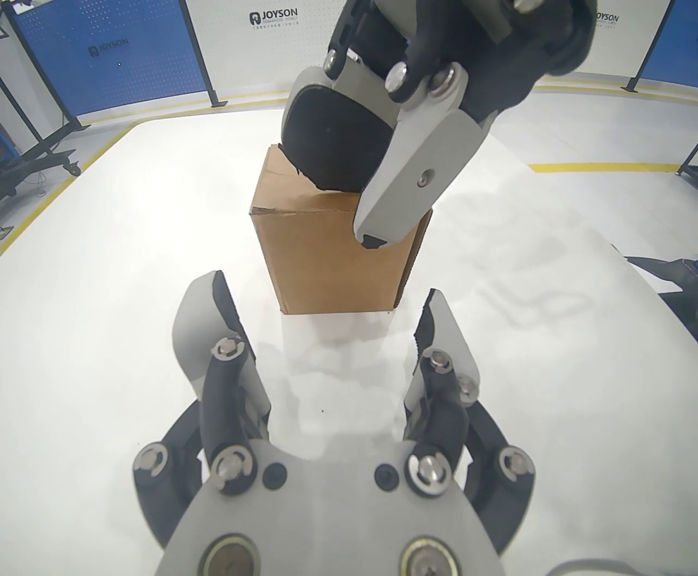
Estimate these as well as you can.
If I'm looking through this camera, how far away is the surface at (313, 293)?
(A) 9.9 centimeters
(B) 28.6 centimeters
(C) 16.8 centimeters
C
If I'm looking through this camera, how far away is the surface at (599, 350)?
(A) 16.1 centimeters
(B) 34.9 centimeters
A
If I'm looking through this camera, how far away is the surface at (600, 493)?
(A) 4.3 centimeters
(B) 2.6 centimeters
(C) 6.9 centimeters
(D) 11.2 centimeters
D
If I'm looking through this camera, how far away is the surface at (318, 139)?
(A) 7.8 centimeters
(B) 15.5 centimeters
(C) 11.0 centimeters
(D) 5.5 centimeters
C
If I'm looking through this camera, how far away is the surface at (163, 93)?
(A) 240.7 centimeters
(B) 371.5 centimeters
A
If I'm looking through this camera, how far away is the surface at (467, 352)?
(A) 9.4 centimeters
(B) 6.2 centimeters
A
